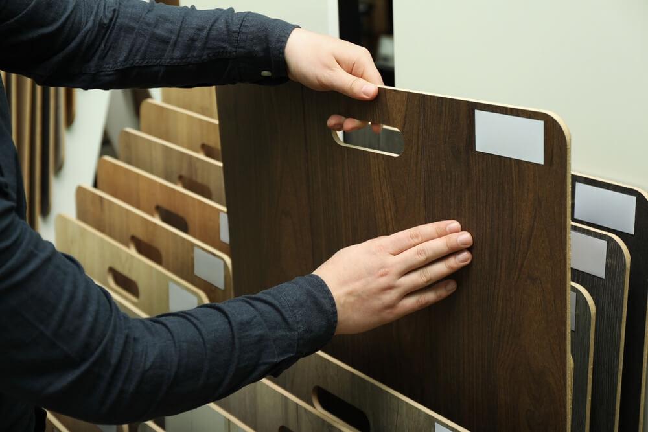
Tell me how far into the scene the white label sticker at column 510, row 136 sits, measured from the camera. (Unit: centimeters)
131.8
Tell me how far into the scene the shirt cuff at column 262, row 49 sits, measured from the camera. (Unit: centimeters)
156.0
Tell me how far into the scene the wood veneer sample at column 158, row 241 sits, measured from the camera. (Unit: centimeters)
207.7
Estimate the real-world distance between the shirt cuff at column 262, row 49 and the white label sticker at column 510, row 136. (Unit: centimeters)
39.8
